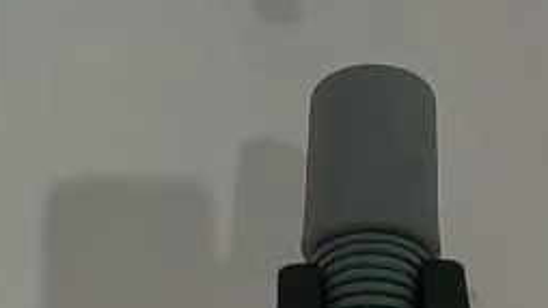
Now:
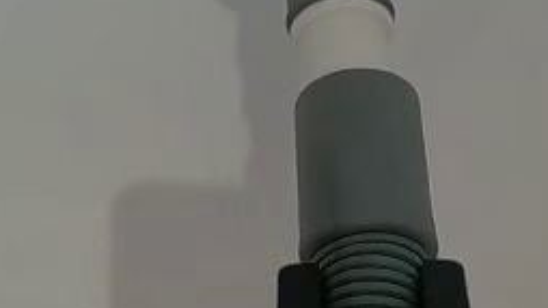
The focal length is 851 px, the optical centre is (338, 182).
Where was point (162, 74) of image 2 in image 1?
out of view
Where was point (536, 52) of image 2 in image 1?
out of view
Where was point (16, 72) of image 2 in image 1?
out of view
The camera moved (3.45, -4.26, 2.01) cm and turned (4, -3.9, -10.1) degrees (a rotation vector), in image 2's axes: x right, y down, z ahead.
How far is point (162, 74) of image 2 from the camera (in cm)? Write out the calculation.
Same point in image 1: out of view, so can't triangulate
Depth by eye ~ 30.2 cm
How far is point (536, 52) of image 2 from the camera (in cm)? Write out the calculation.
Same point in image 1: out of view, so can't triangulate
Depth by eye ~ 41.6 cm
